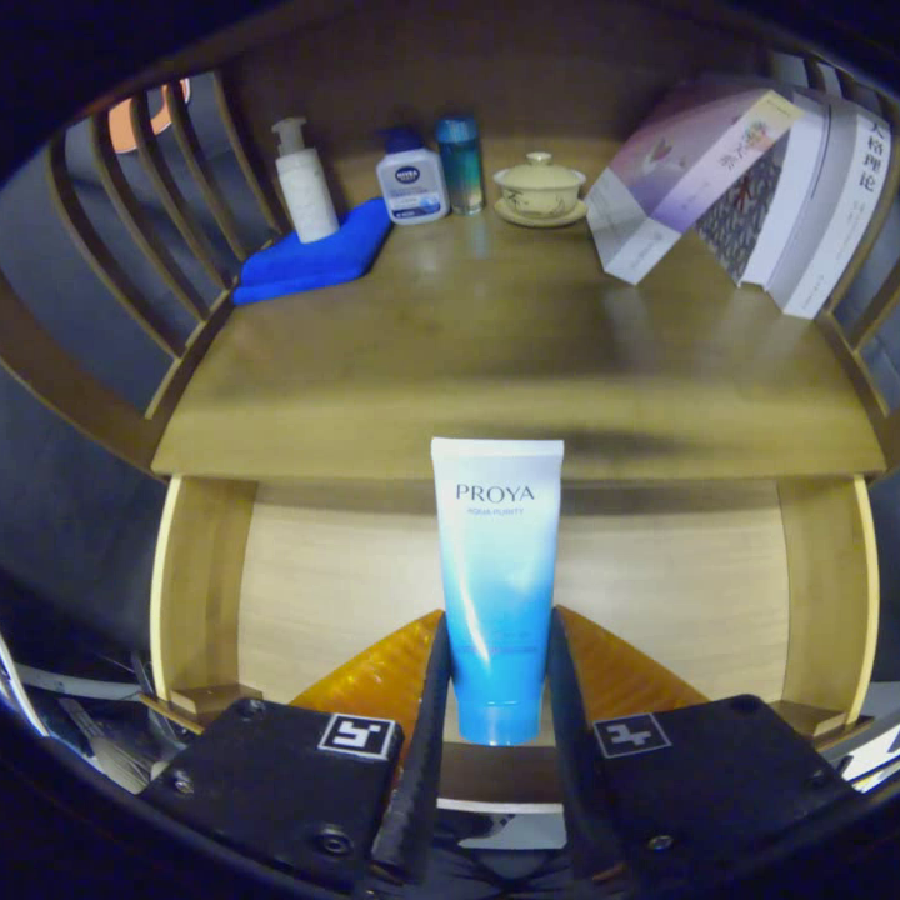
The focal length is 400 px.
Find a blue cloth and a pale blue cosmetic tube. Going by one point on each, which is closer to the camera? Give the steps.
Blue cloth: at (296, 266), depth ~ 27.7 cm
Pale blue cosmetic tube: at (496, 476), depth ~ 11.1 cm
Depths: 11.1 < 27.7
Answer: pale blue cosmetic tube
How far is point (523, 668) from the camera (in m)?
0.11
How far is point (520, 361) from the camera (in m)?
0.23
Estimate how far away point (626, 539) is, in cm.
27.6
